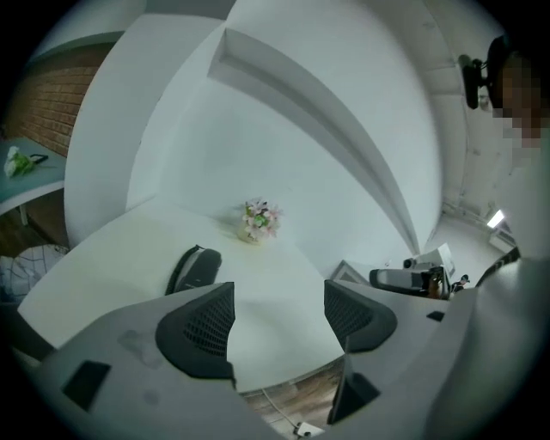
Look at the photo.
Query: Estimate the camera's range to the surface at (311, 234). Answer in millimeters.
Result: 824 millimeters
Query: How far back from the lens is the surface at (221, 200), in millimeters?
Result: 561 millimeters
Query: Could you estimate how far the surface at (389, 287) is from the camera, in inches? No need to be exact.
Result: 5 inches
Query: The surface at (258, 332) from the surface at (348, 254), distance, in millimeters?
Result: 1118 millimeters
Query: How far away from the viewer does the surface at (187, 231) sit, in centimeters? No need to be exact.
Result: 39 centimeters
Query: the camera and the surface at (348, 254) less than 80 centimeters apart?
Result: no
